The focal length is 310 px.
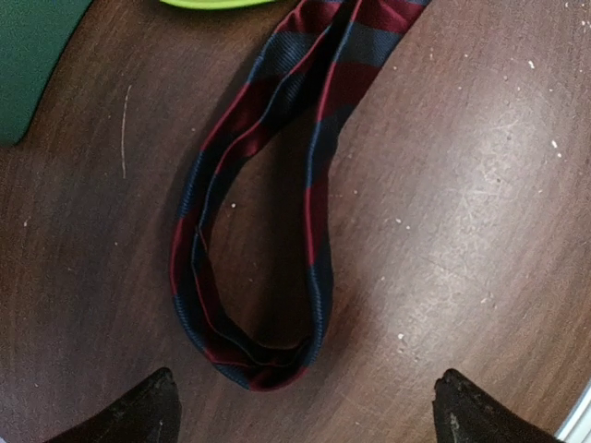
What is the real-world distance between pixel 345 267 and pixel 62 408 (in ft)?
0.788

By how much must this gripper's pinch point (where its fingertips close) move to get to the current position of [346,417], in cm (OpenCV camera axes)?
(2.3, 5.1, 5.7)

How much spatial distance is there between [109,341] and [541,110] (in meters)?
0.293

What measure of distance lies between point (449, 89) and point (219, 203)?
13.2 cm

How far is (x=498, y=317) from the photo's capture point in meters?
0.143

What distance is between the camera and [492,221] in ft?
0.462

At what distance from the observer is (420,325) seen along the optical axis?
0.477ft

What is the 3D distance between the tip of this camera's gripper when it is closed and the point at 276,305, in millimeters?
60

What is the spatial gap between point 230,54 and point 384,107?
3.37 inches

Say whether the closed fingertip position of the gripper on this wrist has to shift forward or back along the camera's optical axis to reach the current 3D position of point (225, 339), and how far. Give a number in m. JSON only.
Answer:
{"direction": "forward", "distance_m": 0.051}

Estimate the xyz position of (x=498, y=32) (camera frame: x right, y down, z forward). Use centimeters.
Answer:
(11.6, -11.8, 13.5)

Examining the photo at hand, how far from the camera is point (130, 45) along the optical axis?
14.7 centimetres

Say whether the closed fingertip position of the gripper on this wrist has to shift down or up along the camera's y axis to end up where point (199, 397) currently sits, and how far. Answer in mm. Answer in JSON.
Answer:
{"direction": "down", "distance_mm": 43}

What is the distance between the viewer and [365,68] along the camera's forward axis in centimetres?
13.6

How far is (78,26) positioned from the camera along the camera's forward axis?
0.486 ft

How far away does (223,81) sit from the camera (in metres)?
0.145

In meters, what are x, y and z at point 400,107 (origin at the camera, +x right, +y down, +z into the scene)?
(0.048, -0.061, 0.141)

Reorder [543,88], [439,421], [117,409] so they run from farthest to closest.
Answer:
[543,88], [439,421], [117,409]

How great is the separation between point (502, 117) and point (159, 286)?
20.7 cm

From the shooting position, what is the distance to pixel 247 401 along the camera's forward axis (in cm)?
15.3

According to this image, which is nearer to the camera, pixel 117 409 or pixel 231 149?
pixel 117 409

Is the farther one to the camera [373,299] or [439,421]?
[373,299]

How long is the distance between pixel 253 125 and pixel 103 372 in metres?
0.177

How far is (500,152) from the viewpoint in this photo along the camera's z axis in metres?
0.139

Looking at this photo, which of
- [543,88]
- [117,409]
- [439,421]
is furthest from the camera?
[543,88]

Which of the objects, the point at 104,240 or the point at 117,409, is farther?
the point at 104,240

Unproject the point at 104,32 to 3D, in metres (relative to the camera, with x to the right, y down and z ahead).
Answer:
(-0.132, -0.131, 0.148)
